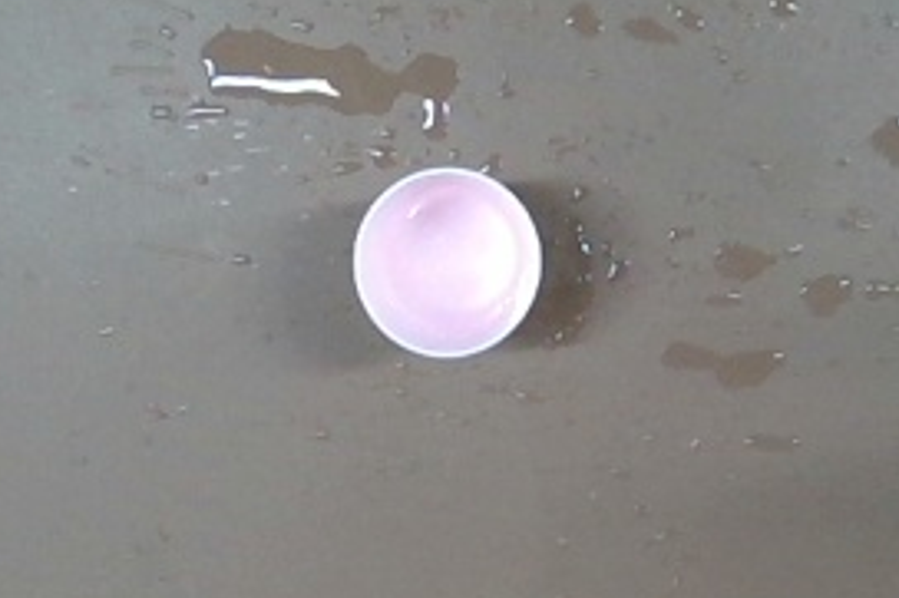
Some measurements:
width of the pink cup? Roughly is fine.

Around 8 cm

